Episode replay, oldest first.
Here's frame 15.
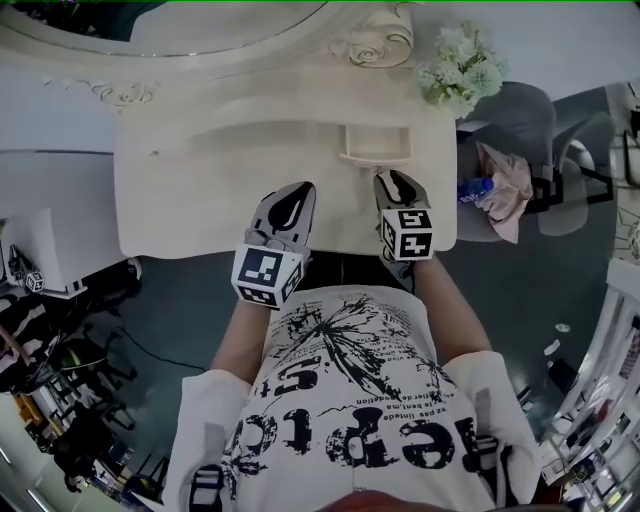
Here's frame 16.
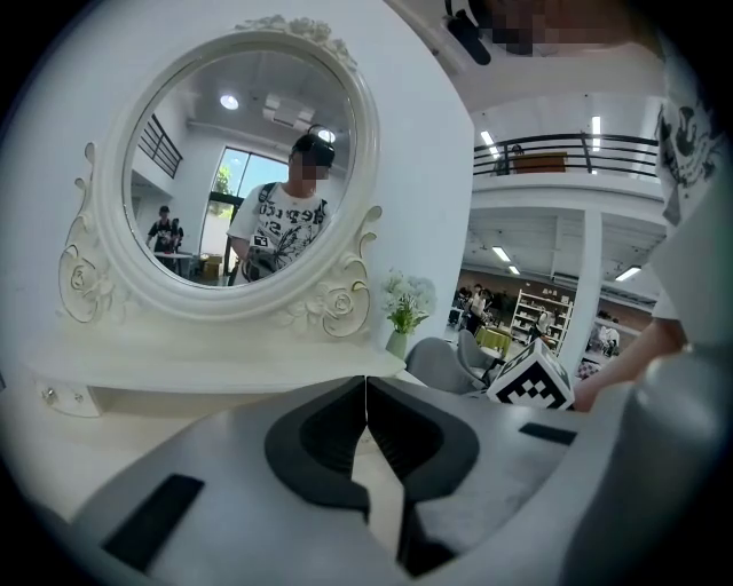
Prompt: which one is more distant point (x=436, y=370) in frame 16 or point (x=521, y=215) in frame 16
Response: point (x=521, y=215) in frame 16

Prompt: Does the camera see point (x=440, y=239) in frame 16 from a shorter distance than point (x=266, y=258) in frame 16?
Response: No.

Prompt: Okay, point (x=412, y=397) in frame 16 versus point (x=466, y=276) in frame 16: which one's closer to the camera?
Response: point (x=412, y=397) in frame 16

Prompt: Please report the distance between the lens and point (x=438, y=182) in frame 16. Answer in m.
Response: 0.541

